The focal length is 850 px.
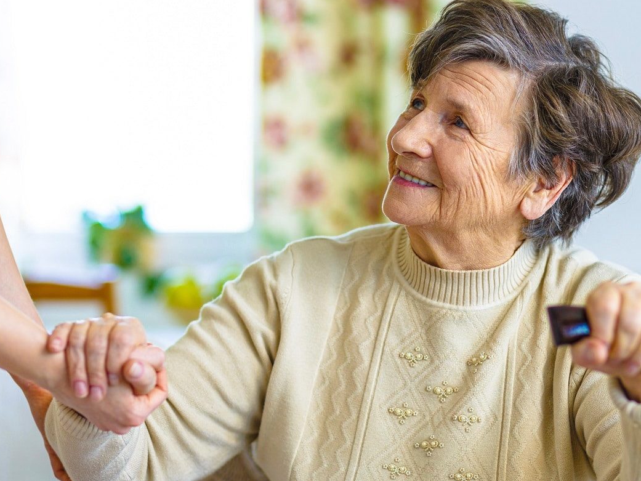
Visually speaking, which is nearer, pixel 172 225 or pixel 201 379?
pixel 201 379

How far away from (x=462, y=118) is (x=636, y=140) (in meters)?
0.31

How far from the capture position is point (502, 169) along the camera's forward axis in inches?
54.1

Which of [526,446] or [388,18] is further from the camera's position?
[388,18]

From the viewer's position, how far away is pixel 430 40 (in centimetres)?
145

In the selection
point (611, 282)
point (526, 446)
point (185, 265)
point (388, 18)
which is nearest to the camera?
point (611, 282)

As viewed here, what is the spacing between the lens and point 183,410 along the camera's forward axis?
4.43ft

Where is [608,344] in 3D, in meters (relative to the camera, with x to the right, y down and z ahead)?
(0.31, 0.11, 0.89)

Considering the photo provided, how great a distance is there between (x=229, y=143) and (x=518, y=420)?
8.13 feet

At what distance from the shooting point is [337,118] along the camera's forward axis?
3209mm

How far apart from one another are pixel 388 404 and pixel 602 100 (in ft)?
2.01

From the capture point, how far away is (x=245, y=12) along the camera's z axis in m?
3.55

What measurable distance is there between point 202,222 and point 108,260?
0.48 m

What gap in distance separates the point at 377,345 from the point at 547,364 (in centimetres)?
28

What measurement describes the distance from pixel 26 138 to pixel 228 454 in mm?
2556

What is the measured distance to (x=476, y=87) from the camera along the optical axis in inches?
53.7

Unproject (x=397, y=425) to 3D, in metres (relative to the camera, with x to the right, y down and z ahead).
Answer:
(0.12, 0.30, 1.37)

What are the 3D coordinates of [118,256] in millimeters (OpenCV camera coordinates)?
(-765, 61, 3296)

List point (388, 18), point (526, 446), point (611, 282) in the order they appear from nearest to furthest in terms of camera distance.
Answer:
point (611, 282), point (526, 446), point (388, 18)

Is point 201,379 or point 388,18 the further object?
point 388,18

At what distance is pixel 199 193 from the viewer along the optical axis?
11.9ft

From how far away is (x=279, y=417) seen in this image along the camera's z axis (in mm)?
1399

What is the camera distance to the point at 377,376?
4.58 ft
